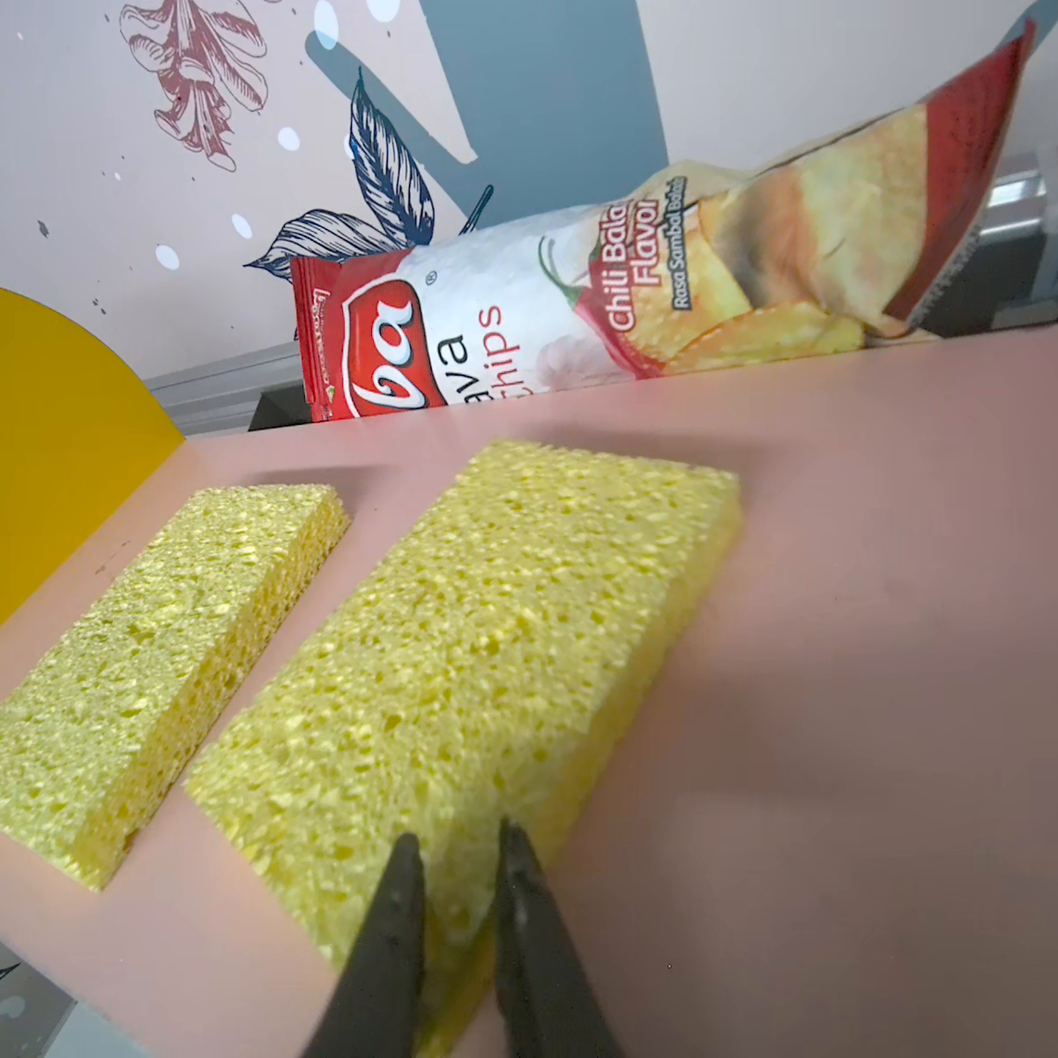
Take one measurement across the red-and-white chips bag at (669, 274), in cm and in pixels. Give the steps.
True span ≈ 25.6 cm
Endpoints: (306, 390), (992, 173)
Span in pixels = √((992 - 306)² + (390 - 173)²) = 720 px
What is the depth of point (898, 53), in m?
0.21
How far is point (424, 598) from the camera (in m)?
0.15
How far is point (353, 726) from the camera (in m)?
0.13
